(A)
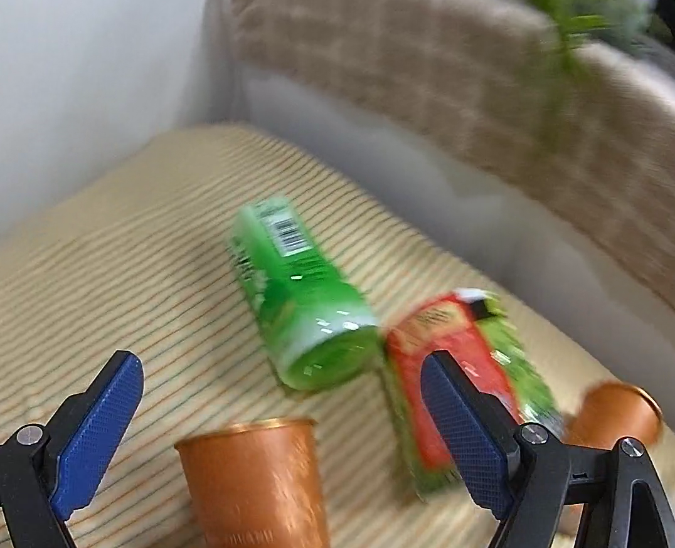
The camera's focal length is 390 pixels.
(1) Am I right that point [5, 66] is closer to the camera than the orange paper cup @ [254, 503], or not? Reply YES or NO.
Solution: NO
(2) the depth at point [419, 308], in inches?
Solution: Approximately 7.9 inches
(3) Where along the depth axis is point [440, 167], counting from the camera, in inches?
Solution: Approximately 13.5 inches
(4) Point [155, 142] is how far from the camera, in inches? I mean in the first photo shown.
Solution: Approximately 15.8 inches
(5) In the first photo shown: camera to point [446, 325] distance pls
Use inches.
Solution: Approximately 7.5 inches
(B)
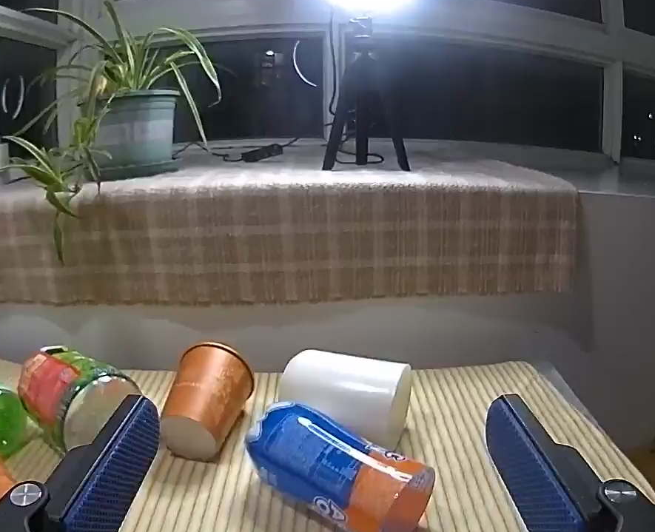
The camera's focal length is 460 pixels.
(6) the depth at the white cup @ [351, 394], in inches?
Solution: Approximately 12.9 inches
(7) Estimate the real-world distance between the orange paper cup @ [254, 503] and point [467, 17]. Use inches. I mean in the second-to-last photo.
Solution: Approximately 13.1 inches
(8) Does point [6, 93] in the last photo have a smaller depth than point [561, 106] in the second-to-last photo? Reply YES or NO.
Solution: NO
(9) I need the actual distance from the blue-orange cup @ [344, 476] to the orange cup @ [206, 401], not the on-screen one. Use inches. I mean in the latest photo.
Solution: Approximately 5.3 inches
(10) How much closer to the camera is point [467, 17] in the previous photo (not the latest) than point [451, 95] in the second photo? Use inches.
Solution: 37.3 inches
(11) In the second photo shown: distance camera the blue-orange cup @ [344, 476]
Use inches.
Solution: Approximately 9.8 inches
